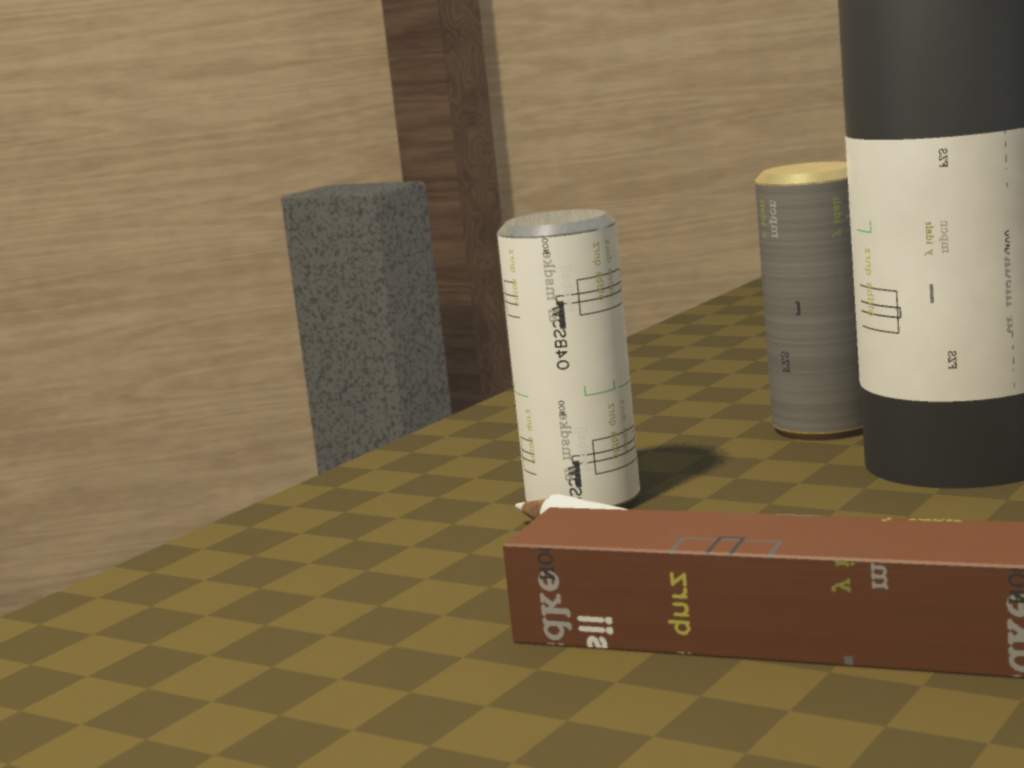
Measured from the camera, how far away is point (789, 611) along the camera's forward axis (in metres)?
0.559

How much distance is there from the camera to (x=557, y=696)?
557 mm

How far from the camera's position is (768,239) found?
2.674 ft

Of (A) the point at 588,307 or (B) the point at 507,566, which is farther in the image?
(A) the point at 588,307

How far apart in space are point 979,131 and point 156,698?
404 millimetres

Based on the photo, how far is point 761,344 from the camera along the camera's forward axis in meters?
1.056

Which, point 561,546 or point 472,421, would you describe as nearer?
point 561,546

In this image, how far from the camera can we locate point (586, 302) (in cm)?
71.9

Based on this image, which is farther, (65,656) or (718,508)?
(718,508)

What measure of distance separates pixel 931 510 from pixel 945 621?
172 mm

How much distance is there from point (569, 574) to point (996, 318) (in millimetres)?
244

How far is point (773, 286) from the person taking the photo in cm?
81.9

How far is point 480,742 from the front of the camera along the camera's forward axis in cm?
52.8

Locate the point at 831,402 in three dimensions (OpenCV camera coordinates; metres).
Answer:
(0.159, 0.009, 0.819)

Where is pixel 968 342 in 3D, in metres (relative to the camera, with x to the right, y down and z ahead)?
(0.198, -0.018, 0.712)

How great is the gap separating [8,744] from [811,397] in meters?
0.427

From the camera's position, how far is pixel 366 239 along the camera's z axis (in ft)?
7.854

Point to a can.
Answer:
(569, 356)
